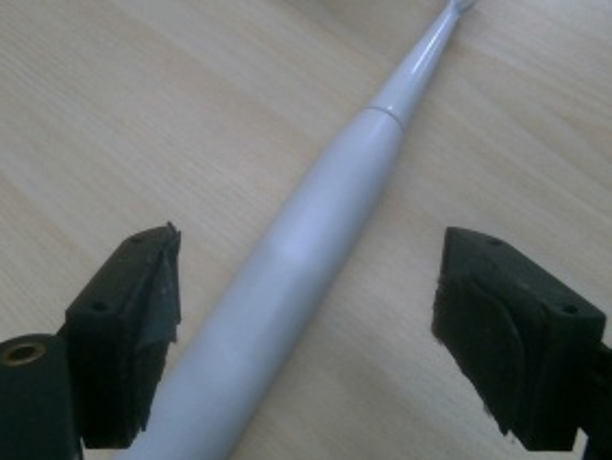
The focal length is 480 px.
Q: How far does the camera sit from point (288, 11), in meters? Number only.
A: 0.191
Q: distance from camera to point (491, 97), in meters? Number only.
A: 0.180
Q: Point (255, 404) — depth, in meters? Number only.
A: 0.137
